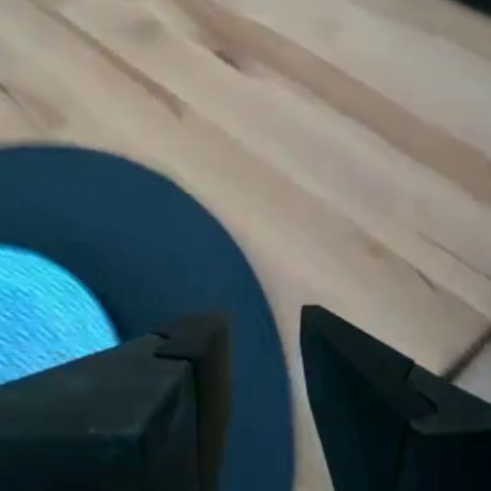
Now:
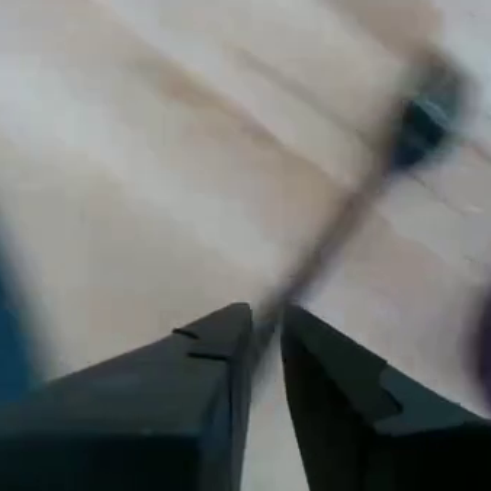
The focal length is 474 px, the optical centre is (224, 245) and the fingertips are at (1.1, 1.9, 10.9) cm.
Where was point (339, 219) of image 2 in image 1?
[481, 337]
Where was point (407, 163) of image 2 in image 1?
out of view
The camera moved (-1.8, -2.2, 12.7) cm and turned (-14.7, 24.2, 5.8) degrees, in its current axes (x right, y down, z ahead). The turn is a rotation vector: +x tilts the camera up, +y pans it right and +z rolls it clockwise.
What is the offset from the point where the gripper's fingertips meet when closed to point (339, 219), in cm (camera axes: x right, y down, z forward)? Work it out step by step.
In image 1: (481, 337)
Lens distortion: small
Corrected for the turn = (481, 337) rotated by (14.7, -24.2, -5.8) degrees = (258, 196)
Shift in x = 258 - 339 = -81 px
Pixels from centre = 258 - 224 = 34 px
Depth = (focal length * move right - pixels from centre * move ahead) / shift = (474 * (-1.8) - 34 * 12.7) / (-81) = (-853.2 - 431.8) / (-81) = -1285 / (-81) = 15.9 cm
Right of the camera = (x - centre x) * depth / focal length = (339 - 224) * 15.9 / 474 = 3.9 cm
Down from the camera = (y - centre y) * depth / focal length = (219 - 245) * 15.9 / 474 = -0.9 cm
From the fingertips = (right, down, depth) - fingertips = (3.9, -0.9, 15.9) - (1.1, 1.9, 10.9) = (2.8, -2.8, 5.0) cm
Is that point where the fingertips would close? no
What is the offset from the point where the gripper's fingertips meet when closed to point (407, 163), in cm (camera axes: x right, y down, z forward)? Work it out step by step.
In image 1: out of view, so can't triangulate
Depth by eye ~ 17.1 cm
Right of the camera = (x - centre x) * depth / focal length = (407 - 224) * 17.1 / 474 = 6.6 cm
Down from the camera = (y - centre y) * depth / focal length = (163 - 245) * 17.1 / 474 = -3.0 cm
From the fingertips = (right, down, depth) - fingertips = (6.6, -3.0, 17.1) - (1.1, 1.9, 10.9) = (5.5, -4.9, 6.2) cm
Is that point where the fingertips would close? no
